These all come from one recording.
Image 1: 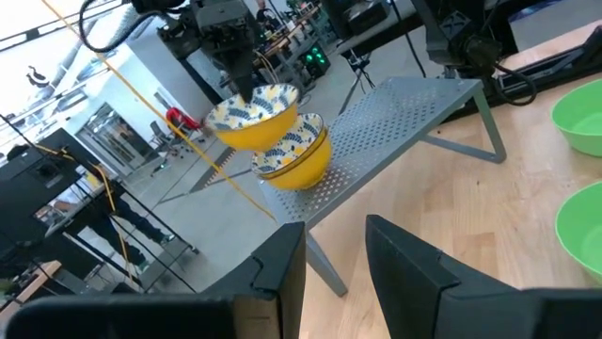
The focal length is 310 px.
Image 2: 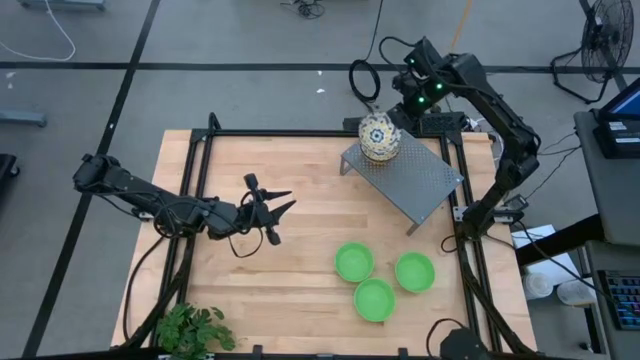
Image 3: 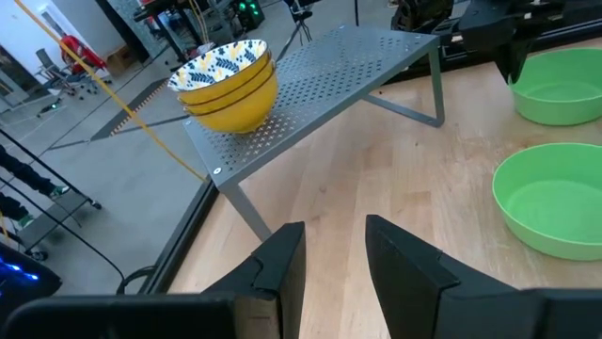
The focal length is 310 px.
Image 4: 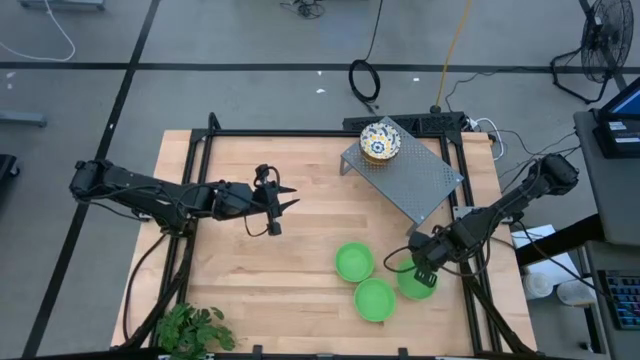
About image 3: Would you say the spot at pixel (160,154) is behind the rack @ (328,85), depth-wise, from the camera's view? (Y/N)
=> Y
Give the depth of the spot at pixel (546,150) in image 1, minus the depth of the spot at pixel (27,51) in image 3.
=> -148 in
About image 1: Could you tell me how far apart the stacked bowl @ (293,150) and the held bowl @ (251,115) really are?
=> Around 4 in
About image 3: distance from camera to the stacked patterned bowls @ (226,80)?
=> Around 12 in
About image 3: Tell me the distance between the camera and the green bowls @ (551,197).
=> Around 12 in
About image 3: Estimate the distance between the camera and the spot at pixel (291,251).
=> Around 3 in
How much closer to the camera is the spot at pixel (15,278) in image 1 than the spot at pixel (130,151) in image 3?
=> 38 in
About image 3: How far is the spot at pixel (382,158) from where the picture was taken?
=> Around 17 in
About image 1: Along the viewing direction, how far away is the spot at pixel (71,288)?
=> Around 75 in
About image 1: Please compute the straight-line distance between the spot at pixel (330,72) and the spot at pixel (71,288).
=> Around 143 in
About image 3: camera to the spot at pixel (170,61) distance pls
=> Around 175 in
